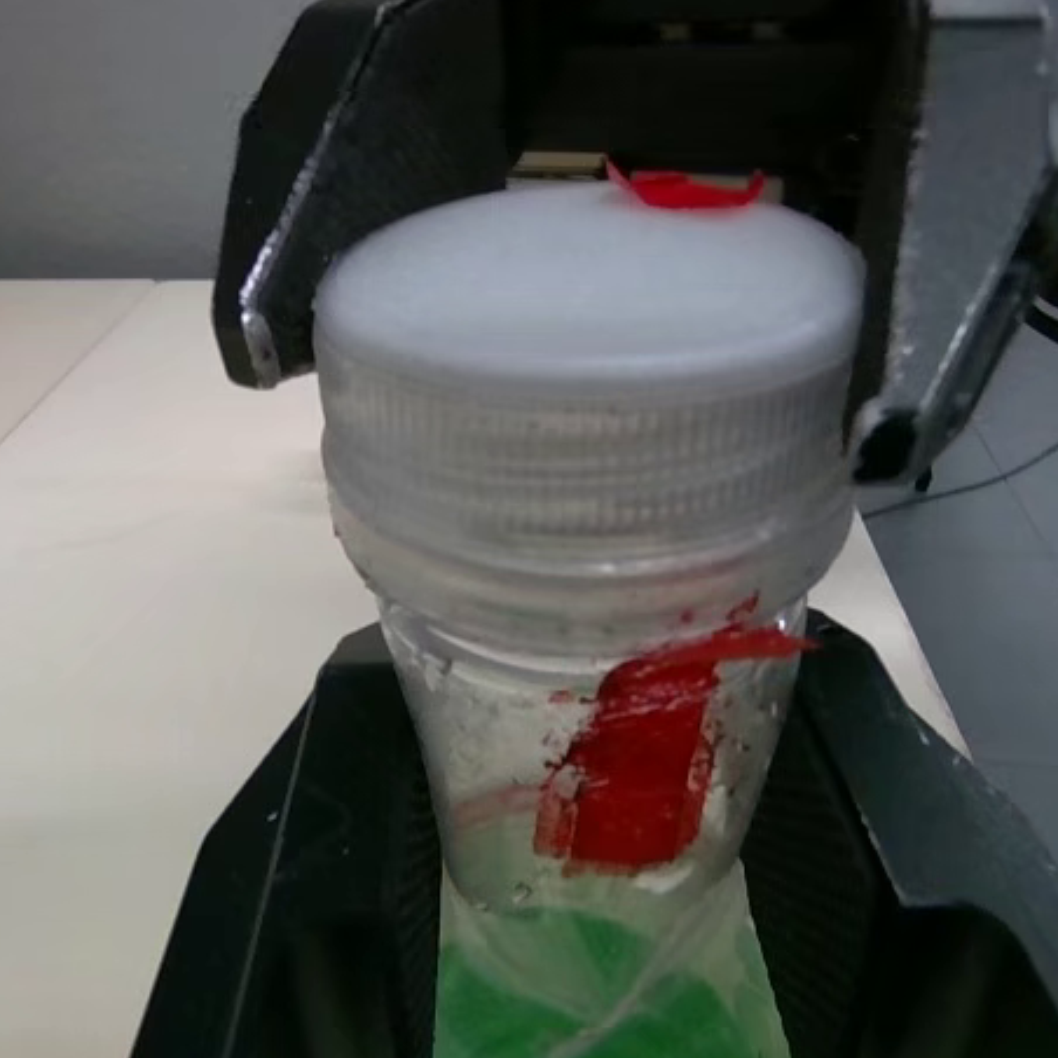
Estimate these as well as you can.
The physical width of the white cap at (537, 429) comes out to 0.033 m.
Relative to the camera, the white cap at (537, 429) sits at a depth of 0.051 m.
